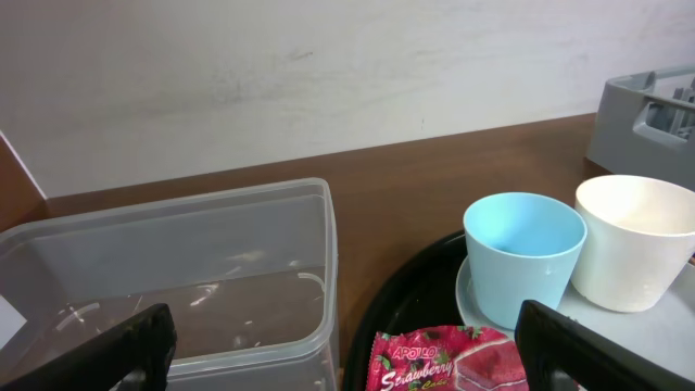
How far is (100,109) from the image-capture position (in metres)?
0.57

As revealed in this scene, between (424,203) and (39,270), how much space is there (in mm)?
420

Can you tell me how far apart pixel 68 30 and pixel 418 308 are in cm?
62.2

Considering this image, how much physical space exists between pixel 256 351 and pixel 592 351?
6.11 inches

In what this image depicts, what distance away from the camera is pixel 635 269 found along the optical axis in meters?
0.23

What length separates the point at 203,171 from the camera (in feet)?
2.09

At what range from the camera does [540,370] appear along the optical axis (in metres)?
0.08

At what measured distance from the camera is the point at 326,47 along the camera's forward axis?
542 millimetres

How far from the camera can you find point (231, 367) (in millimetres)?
178

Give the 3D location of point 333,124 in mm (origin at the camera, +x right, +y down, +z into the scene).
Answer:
(-25, -123, 602)

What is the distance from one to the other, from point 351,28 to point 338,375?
0.47 meters

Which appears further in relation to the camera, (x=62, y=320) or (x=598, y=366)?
(x=62, y=320)

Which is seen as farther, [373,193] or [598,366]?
[373,193]

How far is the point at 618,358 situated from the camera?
0.206ft

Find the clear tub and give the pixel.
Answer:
(174, 270)

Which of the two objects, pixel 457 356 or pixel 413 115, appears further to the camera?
pixel 413 115

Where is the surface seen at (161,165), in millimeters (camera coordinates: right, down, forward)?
(-335, -55, 628)

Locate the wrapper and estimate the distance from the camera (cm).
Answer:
(451, 358), 23.3 cm

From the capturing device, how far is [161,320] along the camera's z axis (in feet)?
0.29
